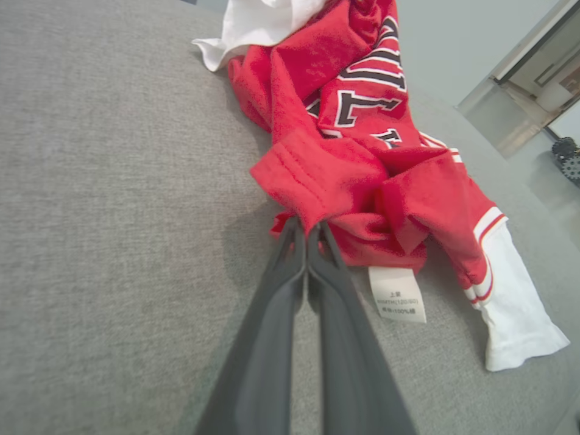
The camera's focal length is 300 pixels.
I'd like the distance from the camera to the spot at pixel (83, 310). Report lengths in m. Approximately 0.104 m
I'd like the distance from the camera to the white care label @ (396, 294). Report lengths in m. Approximately 0.161 m
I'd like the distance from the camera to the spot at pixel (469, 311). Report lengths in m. Approximately 0.212 m
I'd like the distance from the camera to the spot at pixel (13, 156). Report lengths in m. Approximately 0.117 m
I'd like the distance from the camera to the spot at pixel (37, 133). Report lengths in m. Approximately 0.127 m
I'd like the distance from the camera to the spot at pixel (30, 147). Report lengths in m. Approximately 0.122 m
